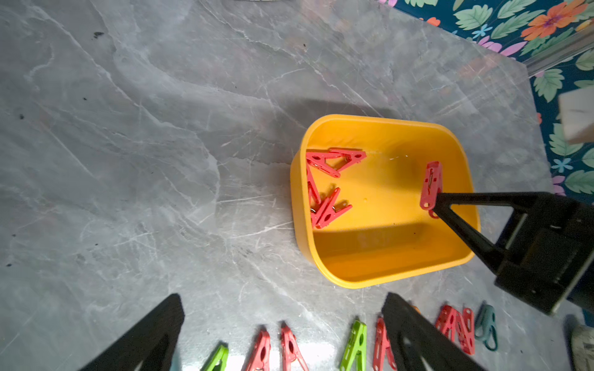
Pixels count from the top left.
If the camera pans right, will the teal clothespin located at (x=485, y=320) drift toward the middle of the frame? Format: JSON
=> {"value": "yes"}
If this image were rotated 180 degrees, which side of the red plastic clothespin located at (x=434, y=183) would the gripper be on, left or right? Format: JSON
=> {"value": "right"}
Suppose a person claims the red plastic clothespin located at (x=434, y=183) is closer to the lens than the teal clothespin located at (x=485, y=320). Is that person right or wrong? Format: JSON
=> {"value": "right"}
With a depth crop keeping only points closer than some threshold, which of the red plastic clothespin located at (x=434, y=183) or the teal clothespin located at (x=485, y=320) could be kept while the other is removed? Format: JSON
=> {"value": "the red plastic clothespin"}
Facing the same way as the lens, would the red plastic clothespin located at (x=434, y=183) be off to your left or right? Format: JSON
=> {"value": "right"}
